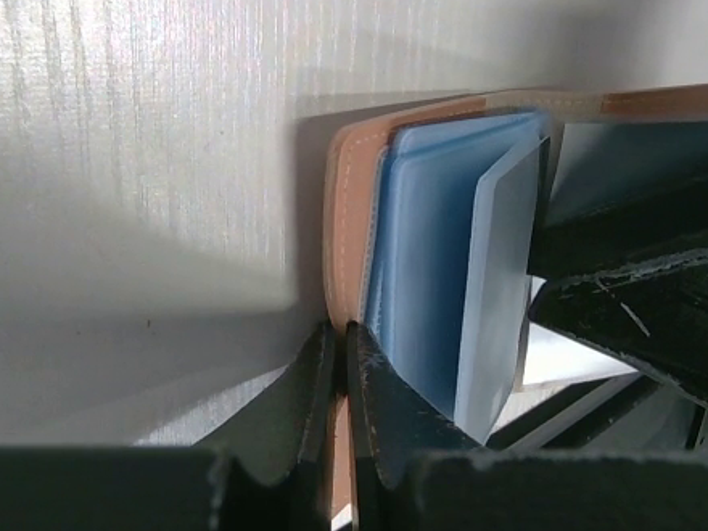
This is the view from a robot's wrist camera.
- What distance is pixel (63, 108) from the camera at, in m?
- 0.095 m
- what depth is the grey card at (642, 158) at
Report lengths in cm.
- 17.6 cm
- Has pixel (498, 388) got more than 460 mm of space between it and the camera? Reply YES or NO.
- NO
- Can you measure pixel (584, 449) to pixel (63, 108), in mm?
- 267 mm
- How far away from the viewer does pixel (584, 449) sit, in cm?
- 28.9 cm
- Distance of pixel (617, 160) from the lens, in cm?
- 17.5 cm
